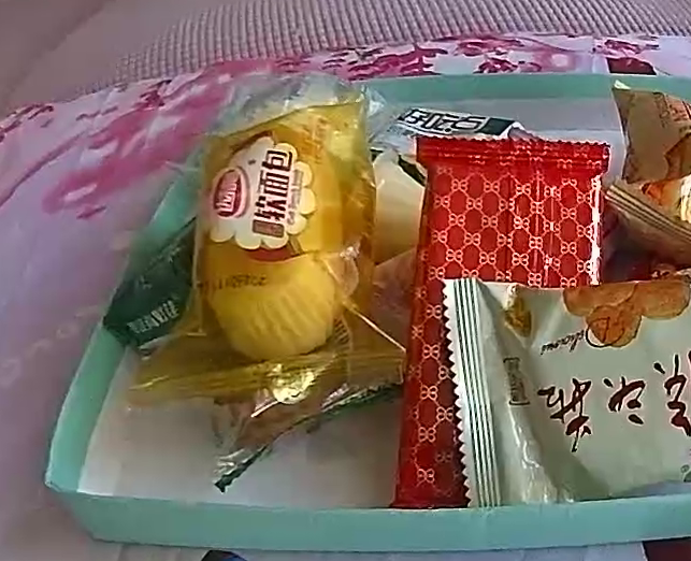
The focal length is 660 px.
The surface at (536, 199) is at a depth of 19.1 centimetres.
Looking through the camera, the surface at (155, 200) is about 32.8 centimetres away.
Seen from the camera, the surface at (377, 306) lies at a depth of 20.1 centimetres.
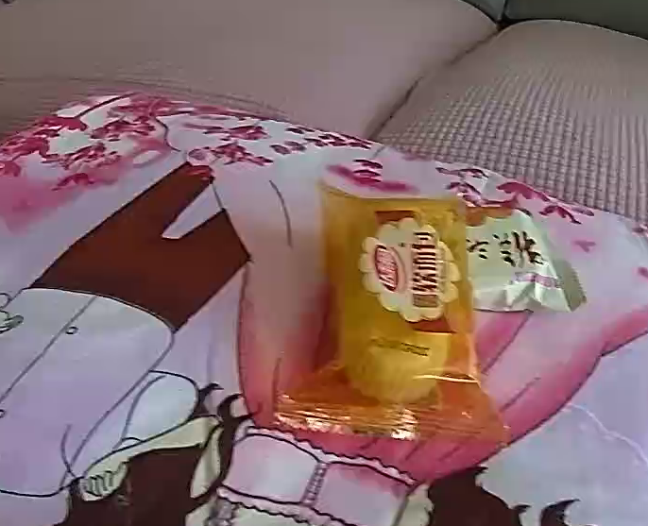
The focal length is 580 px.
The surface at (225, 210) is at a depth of 28.3 centimetres.
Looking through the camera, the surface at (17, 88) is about 52.8 centimetres away.
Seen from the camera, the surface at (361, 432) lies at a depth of 18.0 centimetres.
